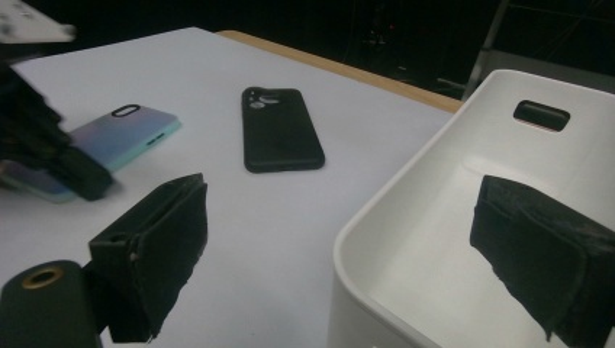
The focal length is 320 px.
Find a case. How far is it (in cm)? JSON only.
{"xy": [126, 131], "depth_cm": 33.3}
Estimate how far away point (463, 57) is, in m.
1.670
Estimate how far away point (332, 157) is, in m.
0.321
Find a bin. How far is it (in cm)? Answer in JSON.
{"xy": [448, 218], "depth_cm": 25.8}
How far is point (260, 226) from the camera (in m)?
0.244
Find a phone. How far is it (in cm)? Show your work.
Location: (280, 131)
Opposite edges: (242, 131), (313, 127)
Span in pixels = sqrt((313 - 242)^2 + (131 - 127)^2) = 71 px
Physical span: about 7.6 cm
Depth = focal length * physical span / span in pixels = 320 * 7.6 / 71 = 34.3 cm
